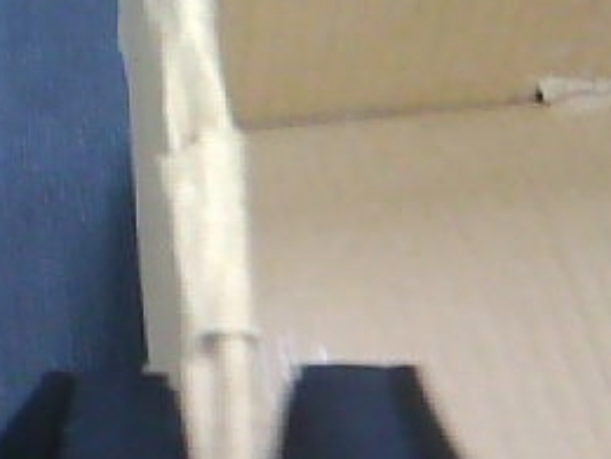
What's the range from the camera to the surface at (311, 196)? Roughly 33.8 cm from the viewpoint.
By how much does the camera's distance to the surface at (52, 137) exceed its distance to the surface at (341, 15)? 7.0 cm, approximately.
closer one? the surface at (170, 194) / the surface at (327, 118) The surface at (170, 194) is closer to the camera.
